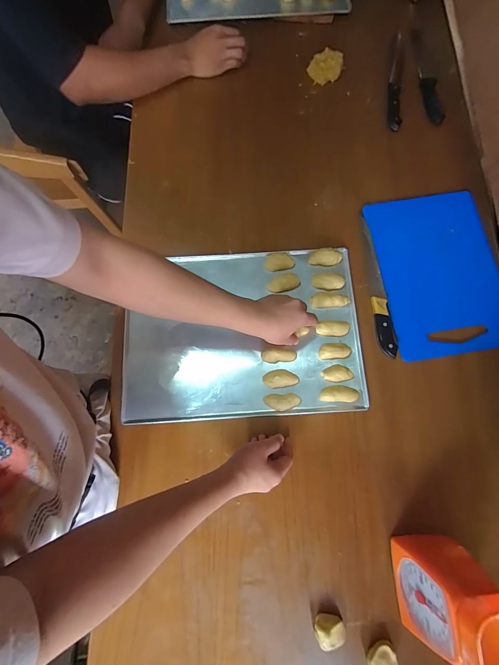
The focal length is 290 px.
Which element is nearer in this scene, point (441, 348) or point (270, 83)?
point (441, 348)

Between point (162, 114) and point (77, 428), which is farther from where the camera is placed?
point (162, 114)

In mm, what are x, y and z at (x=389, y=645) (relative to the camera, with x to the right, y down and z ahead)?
(216, 484, 456)

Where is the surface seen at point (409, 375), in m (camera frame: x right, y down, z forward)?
(0.303, 0.082, 0.559)

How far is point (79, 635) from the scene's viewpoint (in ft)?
0.805

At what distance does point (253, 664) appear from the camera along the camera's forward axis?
45.7 centimetres

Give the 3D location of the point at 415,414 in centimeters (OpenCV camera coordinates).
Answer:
(31.5, 15.5, 55.9)

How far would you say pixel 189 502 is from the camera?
359 mm

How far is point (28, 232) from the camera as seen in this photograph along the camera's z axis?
24.5cm

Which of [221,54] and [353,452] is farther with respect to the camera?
[221,54]

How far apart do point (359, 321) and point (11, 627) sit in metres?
0.585

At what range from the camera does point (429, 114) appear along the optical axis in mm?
671

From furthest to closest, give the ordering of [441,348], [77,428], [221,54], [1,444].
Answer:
[221,54] → [441,348] → [77,428] → [1,444]

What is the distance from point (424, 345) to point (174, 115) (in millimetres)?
737

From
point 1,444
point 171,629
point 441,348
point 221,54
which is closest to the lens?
point 1,444

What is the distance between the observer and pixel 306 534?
49.4 cm

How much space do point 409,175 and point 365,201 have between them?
5.58 inches

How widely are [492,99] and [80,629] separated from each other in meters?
1.035

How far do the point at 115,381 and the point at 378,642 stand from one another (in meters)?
0.607

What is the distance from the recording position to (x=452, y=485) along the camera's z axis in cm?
55.4

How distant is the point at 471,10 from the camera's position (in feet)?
2.199

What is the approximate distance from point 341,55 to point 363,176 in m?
0.286

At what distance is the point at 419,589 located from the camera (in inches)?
17.26
